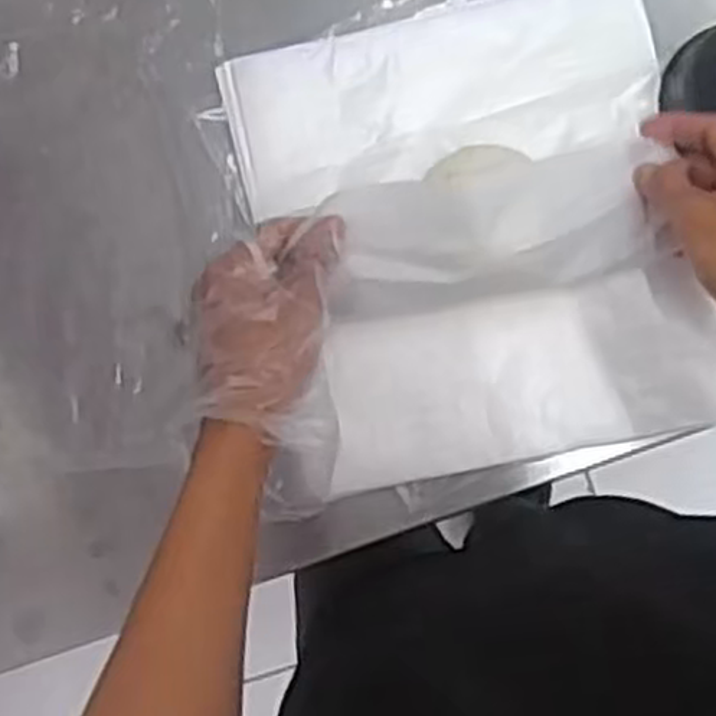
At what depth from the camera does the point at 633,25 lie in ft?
2.036

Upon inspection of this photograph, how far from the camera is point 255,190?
630 millimetres

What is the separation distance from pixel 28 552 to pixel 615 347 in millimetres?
377

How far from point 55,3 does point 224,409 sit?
309mm

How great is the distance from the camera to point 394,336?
24.56 inches

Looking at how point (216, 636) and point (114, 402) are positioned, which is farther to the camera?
point (114, 402)

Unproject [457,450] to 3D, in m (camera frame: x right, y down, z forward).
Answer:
(0.057, 0.053, 0.619)

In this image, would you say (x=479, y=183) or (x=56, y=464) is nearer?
(x=479, y=183)

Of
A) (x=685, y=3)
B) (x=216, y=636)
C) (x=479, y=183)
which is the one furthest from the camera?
(x=685, y=3)

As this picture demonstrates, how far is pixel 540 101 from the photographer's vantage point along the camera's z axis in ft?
2.039

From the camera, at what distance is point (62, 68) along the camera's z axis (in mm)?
652

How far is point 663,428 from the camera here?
0.606m

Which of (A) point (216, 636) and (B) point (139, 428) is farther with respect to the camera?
(B) point (139, 428)

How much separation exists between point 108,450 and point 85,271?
0.365 feet

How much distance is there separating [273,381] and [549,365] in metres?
0.176

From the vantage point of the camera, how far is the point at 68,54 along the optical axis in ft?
2.133

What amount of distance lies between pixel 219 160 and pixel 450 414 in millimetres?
208

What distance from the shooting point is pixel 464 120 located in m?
0.630

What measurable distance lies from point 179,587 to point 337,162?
27.8cm

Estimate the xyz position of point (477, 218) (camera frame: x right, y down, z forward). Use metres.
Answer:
(0.065, -0.076, 0.573)

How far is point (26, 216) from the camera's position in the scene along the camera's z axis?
655 mm

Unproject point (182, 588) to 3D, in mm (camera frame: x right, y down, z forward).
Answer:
(-77, 100, 467)

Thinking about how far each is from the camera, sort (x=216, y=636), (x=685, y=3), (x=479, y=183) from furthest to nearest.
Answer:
(x=685, y=3)
(x=479, y=183)
(x=216, y=636)
